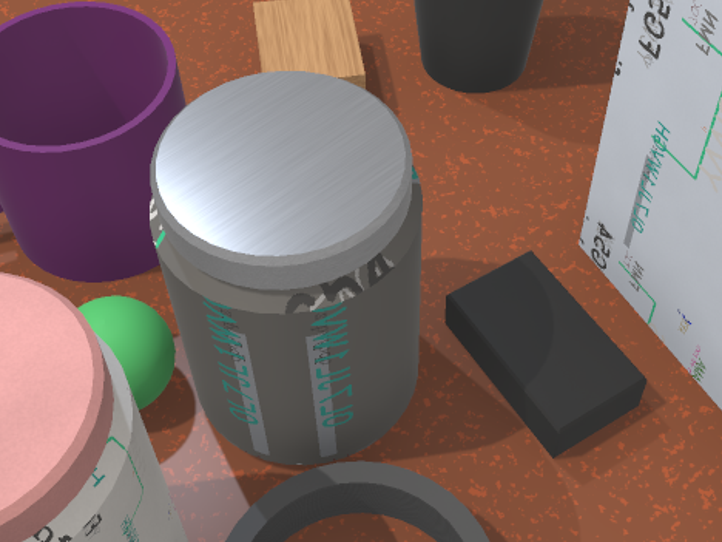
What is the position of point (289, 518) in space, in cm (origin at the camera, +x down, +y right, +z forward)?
(8.2, -2.4, 36.7)

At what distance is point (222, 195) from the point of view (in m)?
0.311

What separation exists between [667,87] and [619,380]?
105 mm

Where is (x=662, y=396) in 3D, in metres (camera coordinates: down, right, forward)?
(0.046, 0.112, 0.405)

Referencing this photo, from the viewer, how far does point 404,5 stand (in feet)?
1.771

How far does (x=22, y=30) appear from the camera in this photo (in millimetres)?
427

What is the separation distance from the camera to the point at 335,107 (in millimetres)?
331

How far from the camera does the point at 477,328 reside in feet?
1.315

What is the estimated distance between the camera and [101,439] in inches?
10.04

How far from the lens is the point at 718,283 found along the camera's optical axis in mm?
367

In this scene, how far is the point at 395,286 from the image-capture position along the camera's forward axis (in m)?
0.328
